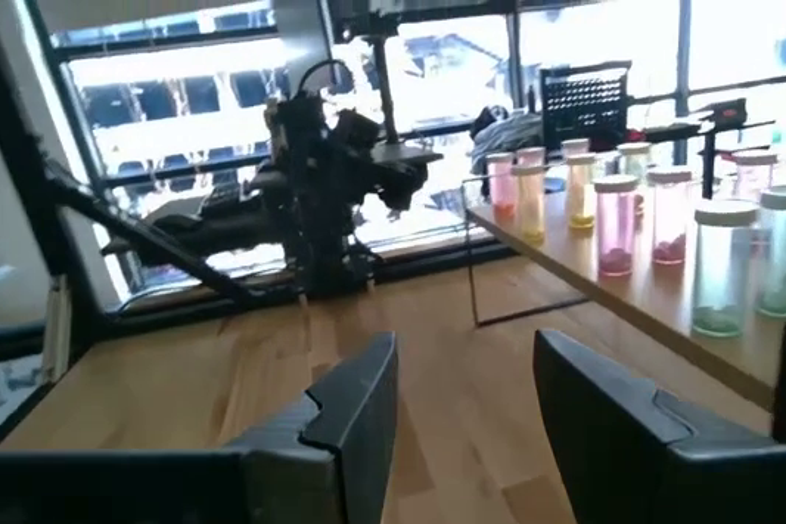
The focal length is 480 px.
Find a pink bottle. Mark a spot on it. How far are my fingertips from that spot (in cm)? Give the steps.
Where the fingertips would meet: at (475, 349), depth ≈ 10.9 cm
Pink bottle: at (617, 186), depth ≈ 29.2 cm
Ahead = object depth - fingertip depth = 29.2 - 10.9 = 18.3 cm
Right of the fingertips ≈ 10.4 cm
Down from the fingertips ≈ -6.8 cm
Total distance = √(ahead² + right² + down²) = √(18.3² + 10.4² + (-6.8)²) = 22.1 cm
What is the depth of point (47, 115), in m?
3.030
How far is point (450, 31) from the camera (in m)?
3.619
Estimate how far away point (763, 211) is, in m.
0.226
